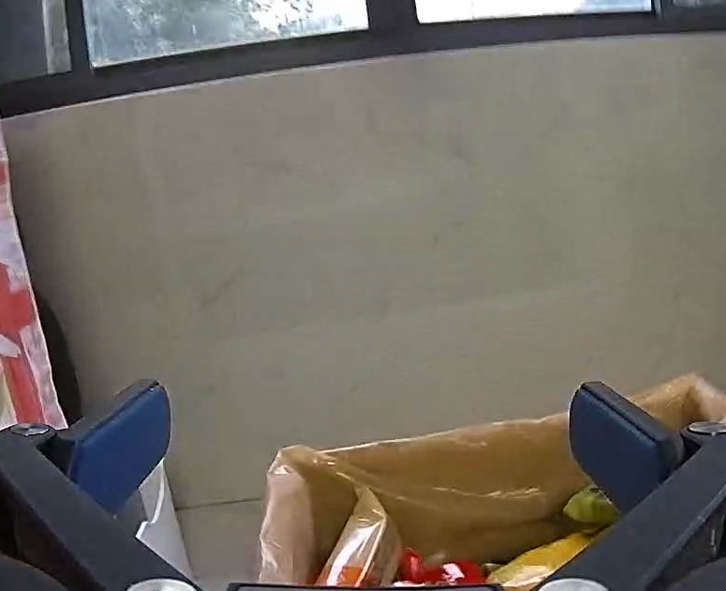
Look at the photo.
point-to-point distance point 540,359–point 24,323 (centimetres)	123
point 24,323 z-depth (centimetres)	78
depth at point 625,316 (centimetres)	167
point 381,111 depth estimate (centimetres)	146
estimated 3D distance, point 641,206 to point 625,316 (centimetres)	28
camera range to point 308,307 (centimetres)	154
